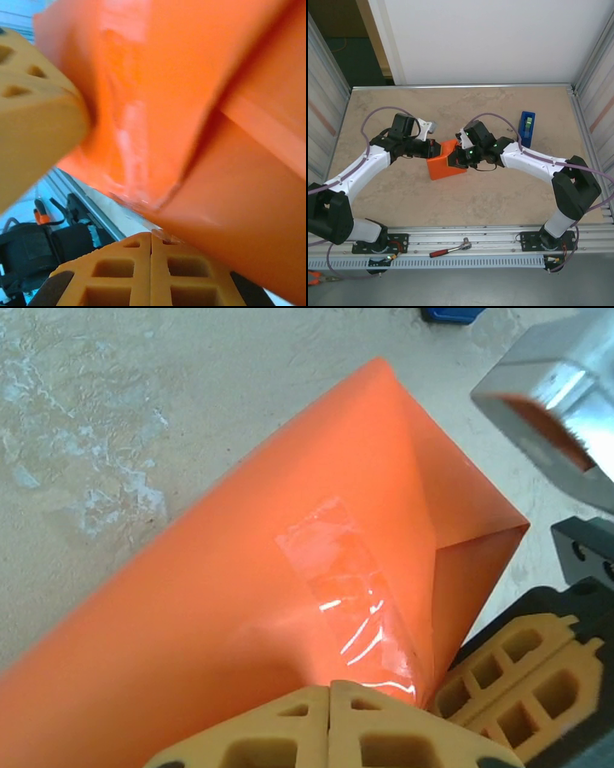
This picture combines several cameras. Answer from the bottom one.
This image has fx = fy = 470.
Need depth of the surface at x=332, y=524 from the camera.
[1] 180 mm [2] 100 mm
[2]
I need to know which is nearer the camera, the surface at x=286, y=450 or the surface at x=143, y=676.
[1] the surface at x=143, y=676 [2] the surface at x=286, y=450
[1]
If I'm looking through this camera, how far away is the surface at x=450, y=637?
[1] 72 mm [2] 121 mm
[2]
From where the camera sits, does the surface at x=156, y=496 lie nearer than the surface at x=458, y=423?
[1] No [2] Yes
[2]
Tell me how far it is between the surface at x=332, y=524 and the surface at x=3, y=311.
[1] 51 mm [2] 104 mm [3] 25 mm [4] 210 mm
[4]
what is distance of the surface at x=3, y=311 to the camera
[1] 128 mm [2] 46 mm [3] 76 mm [4] 216 mm
[4]
If I drew a straight line from the surface at x=156, y=496 to the surface at x=450, y=637, how long would it be?
[1] 334 mm [2] 87 mm [3] 171 mm
[3]
